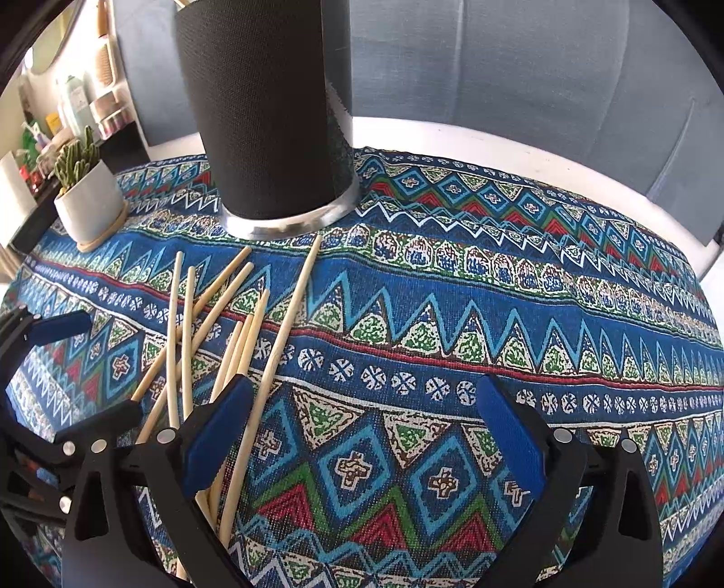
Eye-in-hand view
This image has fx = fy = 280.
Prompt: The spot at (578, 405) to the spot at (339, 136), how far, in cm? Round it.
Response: Somewhere around 20 cm.

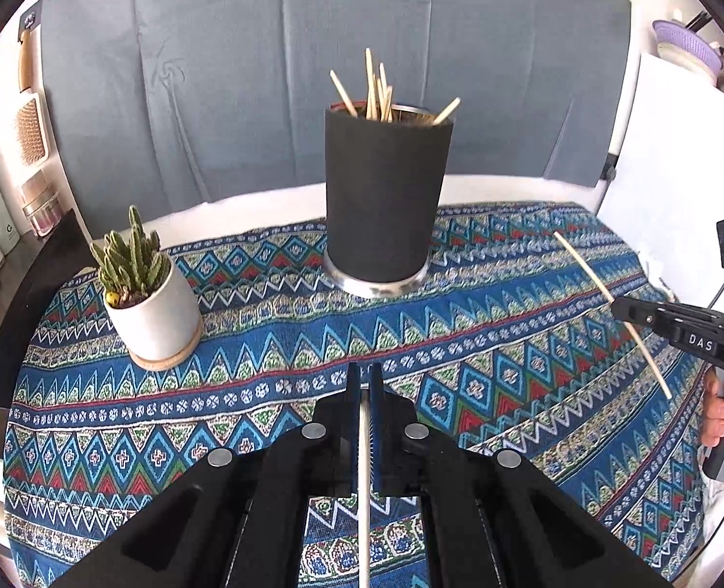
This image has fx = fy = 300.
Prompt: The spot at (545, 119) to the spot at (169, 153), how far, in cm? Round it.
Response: Somewhere around 67 cm.

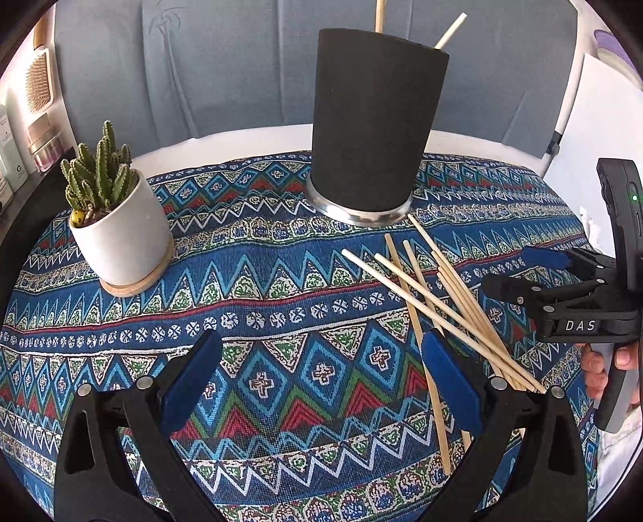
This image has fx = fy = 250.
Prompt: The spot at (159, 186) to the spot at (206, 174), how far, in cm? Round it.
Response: Somewhere around 6 cm.

